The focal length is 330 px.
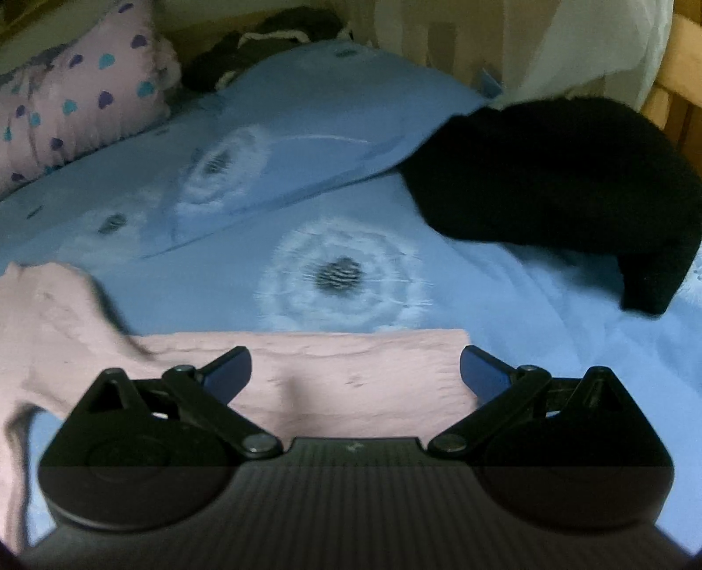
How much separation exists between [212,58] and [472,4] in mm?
869

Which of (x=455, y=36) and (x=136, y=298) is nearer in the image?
(x=136, y=298)

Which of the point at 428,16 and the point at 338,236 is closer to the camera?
the point at 338,236

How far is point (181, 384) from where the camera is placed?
76 millimetres

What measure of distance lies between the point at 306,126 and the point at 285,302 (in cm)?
19.9

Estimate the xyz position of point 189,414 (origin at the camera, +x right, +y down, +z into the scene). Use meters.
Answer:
(-0.040, 0.034, 0.065)

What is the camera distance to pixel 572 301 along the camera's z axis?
0.20 m

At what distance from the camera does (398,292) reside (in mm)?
235

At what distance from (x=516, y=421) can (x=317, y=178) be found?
0.970 ft

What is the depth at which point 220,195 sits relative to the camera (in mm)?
300

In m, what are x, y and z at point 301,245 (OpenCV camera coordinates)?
(-0.046, -0.023, 0.271)

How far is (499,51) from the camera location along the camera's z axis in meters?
0.34

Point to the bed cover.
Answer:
[505,351]

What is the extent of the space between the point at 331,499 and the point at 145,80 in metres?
0.82

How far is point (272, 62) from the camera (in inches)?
22.69

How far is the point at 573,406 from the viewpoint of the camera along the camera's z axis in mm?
61

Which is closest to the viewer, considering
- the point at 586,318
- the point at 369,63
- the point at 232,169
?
the point at 586,318

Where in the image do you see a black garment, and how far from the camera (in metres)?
(549, 184), 0.178 metres

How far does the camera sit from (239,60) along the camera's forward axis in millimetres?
793
